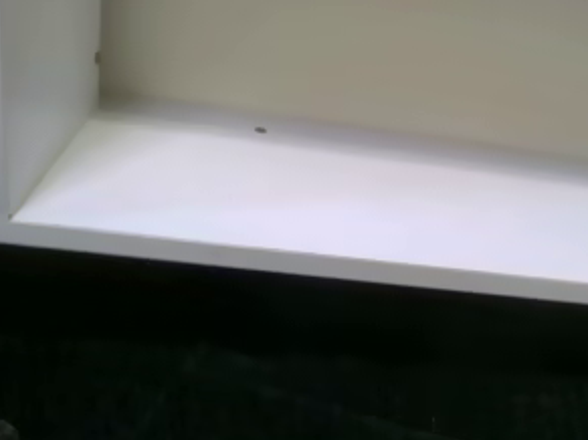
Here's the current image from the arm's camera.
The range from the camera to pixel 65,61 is 37.5 centimetres.
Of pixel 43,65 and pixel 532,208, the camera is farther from pixel 532,208.
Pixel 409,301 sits 45.2 centimetres from the camera.
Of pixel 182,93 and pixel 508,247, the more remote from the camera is pixel 182,93.
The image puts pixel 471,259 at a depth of 32.8 centimetres.
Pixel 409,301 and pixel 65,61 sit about 26.2 centimetres from each other.
